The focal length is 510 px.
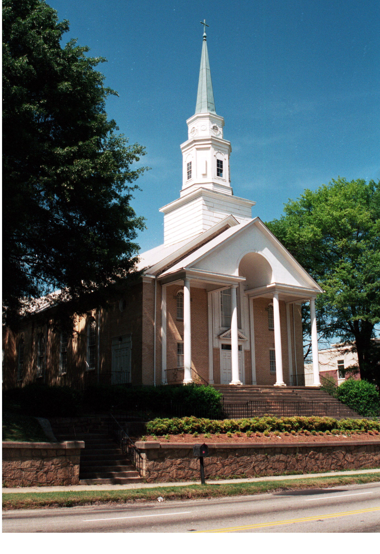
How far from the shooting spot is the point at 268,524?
7977 mm

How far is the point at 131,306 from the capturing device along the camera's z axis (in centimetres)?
2583

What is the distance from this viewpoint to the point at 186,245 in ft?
89.7

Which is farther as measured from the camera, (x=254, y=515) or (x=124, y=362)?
(x=124, y=362)

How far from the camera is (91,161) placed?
16719 millimetres

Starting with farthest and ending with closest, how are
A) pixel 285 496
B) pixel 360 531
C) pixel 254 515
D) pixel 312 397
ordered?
pixel 312 397, pixel 285 496, pixel 254 515, pixel 360 531

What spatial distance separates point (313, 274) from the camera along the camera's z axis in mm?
35469

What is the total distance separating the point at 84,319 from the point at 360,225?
1845 cm

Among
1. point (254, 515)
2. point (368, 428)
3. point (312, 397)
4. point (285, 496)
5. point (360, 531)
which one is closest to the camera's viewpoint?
point (360, 531)

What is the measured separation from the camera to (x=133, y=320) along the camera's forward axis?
25500 millimetres

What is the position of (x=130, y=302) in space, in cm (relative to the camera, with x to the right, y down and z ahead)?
(-305, 128, 2603)

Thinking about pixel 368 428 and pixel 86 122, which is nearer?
pixel 86 122

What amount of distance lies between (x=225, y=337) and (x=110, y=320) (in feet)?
20.4

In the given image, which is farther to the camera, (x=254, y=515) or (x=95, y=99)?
(x=95, y=99)

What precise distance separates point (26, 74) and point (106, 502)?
12.3 m

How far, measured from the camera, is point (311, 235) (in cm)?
3319

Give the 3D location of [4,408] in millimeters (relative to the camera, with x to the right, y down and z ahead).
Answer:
(-6047, 4268, 16578)

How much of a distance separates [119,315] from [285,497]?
16.4 m

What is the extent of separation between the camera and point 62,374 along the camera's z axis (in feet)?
104

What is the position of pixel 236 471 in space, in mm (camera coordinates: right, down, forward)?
(1373, 5816, 15203)

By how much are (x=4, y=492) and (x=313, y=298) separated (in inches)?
835

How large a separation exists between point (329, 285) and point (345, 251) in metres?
2.77

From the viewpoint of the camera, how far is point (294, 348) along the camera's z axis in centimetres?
3003
